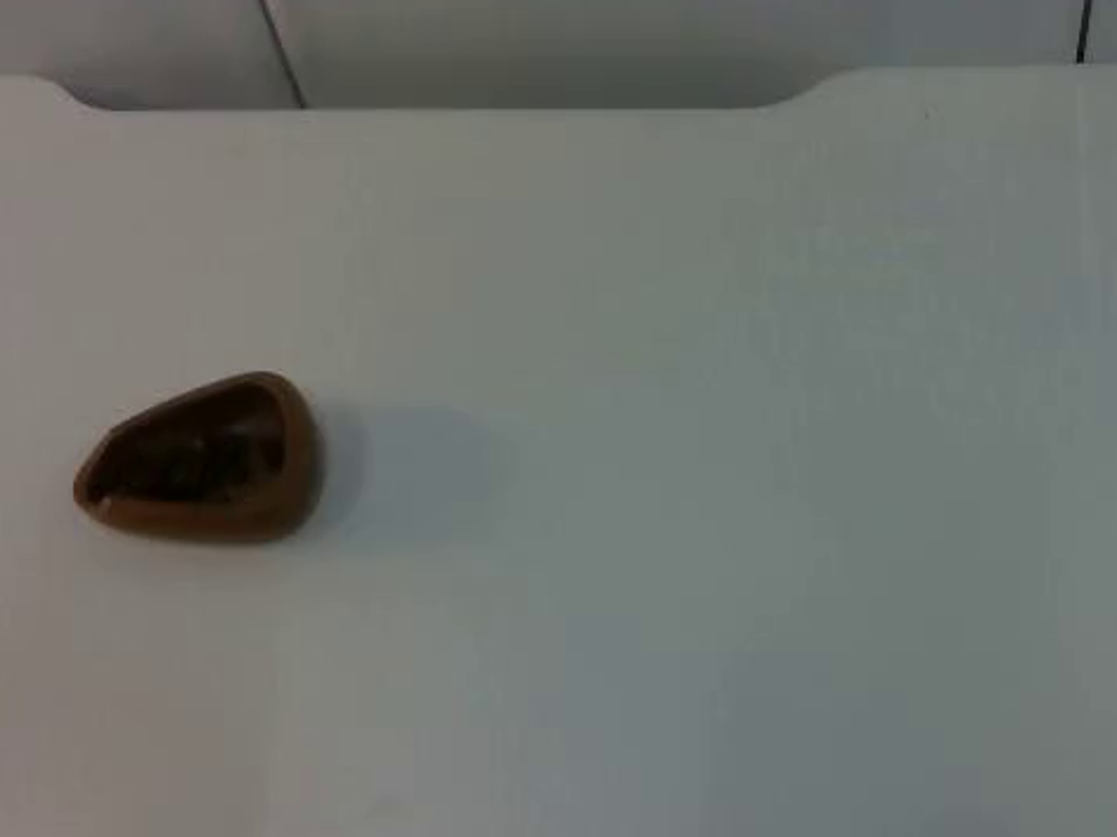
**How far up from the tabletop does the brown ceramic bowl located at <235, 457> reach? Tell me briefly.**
It stands 31 millimetres high.

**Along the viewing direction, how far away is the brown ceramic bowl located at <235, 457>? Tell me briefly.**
577 millimetres from the camera.

